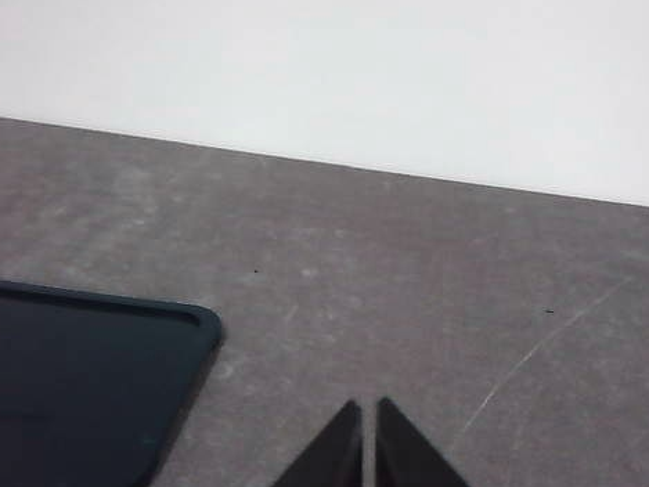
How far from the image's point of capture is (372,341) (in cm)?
40.3

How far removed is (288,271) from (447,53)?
32.6 centimetres

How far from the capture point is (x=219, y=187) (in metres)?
0.62

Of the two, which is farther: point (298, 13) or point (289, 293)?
point (298, 13)

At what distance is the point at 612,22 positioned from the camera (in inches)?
24.76

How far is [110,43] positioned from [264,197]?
0.25 m

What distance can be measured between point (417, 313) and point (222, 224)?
0.645ft

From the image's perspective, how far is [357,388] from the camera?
35.7 cm

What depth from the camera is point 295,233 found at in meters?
0.54

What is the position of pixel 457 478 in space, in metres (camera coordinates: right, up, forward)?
(0.019, -0.034, 0.088)

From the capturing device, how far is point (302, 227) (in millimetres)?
555

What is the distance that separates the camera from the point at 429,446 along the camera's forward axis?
0.10m

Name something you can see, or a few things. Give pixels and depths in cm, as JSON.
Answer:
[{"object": "black tray", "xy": [38, 404], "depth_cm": 31.9}]

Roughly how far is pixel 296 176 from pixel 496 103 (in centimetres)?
23.0

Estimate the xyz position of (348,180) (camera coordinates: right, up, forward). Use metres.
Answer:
(0.026, 0.069, 0.685)

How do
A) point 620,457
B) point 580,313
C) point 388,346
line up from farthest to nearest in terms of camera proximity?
point 580,313
point 388,346
point 620,457

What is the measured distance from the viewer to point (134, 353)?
363 millimetres

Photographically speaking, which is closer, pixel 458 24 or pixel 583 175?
pixel 458 24
